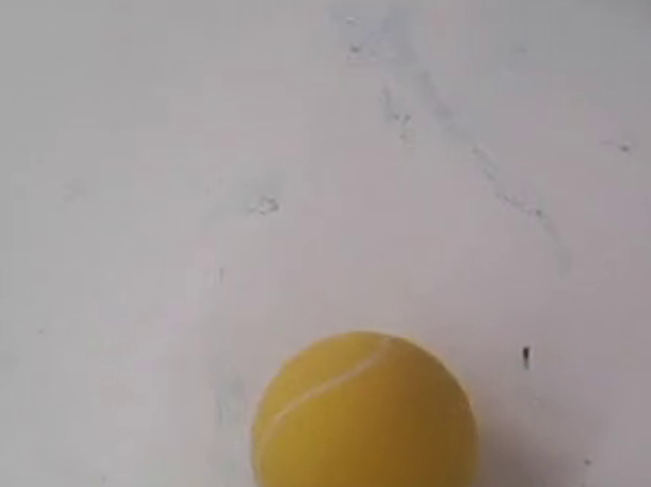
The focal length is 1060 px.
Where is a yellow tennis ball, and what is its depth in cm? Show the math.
Location: (364, 440)
Opposite edges: (254, 446), (476, 446)
Span in pixels = 476 - 254 = 222 px
Real span ≈ 5.7 cm
Distance from the camera = focal length · real span / span in pixels = 1060 · 5.7 / 222 = 27.2 cm
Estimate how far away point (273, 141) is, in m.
0.35
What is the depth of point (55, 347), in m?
0.35
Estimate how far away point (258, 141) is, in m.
0.35
